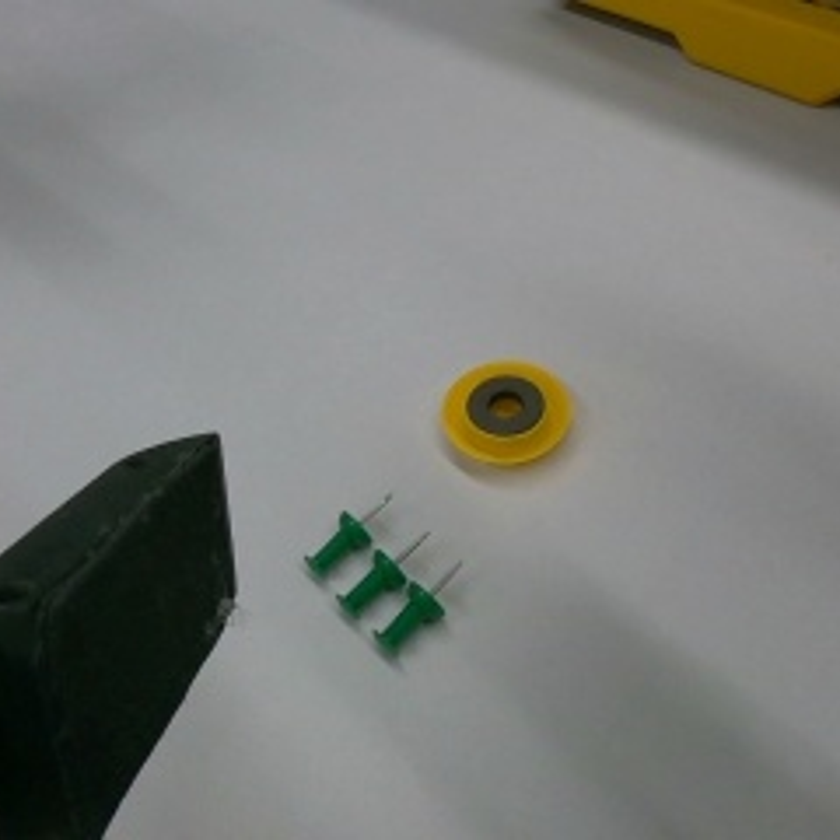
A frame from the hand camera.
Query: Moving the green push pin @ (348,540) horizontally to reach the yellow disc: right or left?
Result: right
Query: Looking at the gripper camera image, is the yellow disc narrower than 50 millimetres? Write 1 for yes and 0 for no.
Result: 1
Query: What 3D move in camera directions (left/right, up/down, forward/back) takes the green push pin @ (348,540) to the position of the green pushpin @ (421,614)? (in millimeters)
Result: right by 16 / down by 13 / back by 10
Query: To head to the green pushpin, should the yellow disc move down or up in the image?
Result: down
